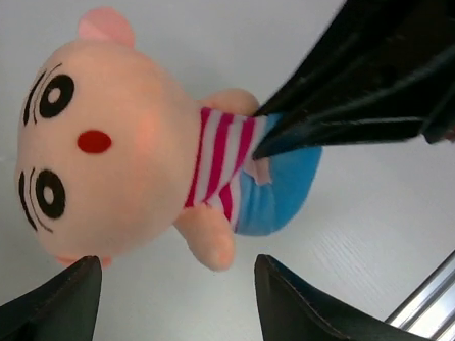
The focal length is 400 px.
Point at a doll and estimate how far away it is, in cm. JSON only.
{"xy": [123, 158], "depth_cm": 17.3}
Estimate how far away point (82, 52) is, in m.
0.188
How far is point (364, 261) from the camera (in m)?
0.457
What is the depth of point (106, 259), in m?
0.197
